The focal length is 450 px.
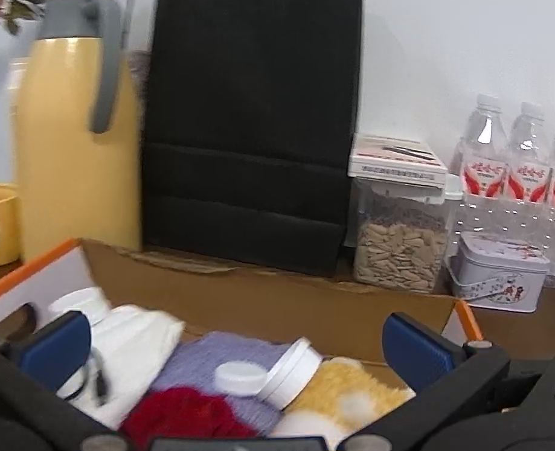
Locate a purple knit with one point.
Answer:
(224, 349)

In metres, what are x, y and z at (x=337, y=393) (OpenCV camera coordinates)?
(0.032, 0.087, 0.219)

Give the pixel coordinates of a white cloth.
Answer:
(141,335)

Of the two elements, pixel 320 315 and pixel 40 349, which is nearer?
pixel 40 349

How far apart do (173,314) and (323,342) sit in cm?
13.0

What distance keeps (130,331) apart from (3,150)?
0.657m

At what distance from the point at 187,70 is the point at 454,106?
0.341 meters

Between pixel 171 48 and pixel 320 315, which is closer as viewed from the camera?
pixel 320 315

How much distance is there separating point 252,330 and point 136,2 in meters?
0.510

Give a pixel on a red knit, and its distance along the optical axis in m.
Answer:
(189, 418), 0.191 m

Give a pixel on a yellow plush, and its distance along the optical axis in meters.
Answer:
[352,389], 0.222 meters

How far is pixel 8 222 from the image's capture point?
1.443ft

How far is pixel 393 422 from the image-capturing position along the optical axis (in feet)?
0.211

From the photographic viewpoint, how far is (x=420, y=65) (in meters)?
0.534

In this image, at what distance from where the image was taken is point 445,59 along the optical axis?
0.523m

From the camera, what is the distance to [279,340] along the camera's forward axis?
362 millimetres

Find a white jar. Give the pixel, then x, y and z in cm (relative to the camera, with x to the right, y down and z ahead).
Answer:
(292,370), at (0.9, 7.5, 22.4)

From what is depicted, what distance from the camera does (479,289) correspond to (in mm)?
456

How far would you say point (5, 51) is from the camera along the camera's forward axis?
2.192 ft

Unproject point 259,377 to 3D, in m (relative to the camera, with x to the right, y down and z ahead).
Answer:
(-0.009, 0.083, 0.234)

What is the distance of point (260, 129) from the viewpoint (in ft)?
1.625

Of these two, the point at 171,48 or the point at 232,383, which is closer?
the point at 232,383

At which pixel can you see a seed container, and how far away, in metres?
(397,245), 0.476 metres
